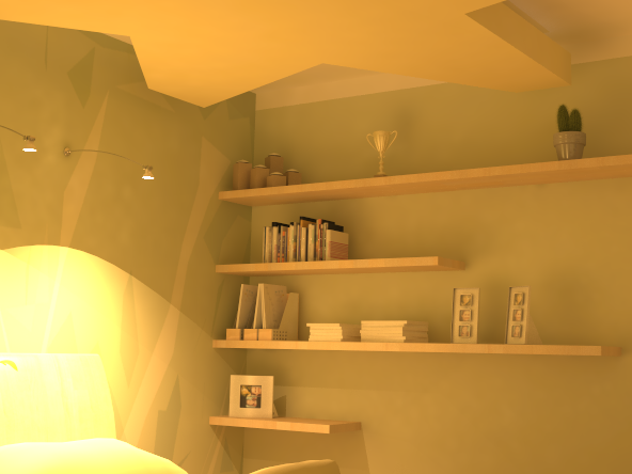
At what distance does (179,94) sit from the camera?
4624 millimetres

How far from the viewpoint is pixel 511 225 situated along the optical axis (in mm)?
4524

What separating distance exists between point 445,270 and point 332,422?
0.96 m

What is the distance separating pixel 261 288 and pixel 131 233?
0.77m

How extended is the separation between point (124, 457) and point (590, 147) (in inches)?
97.0

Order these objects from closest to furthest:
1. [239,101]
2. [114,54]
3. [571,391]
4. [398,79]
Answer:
[571,391], [114,54], [398,79], [239,101]

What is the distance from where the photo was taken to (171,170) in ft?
16.0

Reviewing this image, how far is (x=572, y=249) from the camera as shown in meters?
4.35

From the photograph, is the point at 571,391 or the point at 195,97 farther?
the point at 195,97

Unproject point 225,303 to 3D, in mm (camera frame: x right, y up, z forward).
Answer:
(-491, -362, 5183)

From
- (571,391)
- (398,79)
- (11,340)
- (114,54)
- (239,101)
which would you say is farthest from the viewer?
(239,101)

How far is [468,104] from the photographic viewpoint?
4.73 m

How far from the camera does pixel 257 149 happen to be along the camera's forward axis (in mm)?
5440

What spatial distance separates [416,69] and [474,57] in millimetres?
299

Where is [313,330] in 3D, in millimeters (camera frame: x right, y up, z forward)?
(-13, -466, 4747)

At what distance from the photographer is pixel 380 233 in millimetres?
4926

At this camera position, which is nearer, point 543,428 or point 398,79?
point 543,428

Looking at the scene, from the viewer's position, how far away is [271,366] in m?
5.21

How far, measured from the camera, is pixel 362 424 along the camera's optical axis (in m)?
4.86

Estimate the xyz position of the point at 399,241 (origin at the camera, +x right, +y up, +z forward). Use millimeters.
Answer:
(431, -24, 4856)

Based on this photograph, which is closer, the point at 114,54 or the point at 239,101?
the point at 114,54

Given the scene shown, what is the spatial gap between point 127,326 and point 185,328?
1.35 ft

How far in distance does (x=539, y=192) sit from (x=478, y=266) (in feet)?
1.52
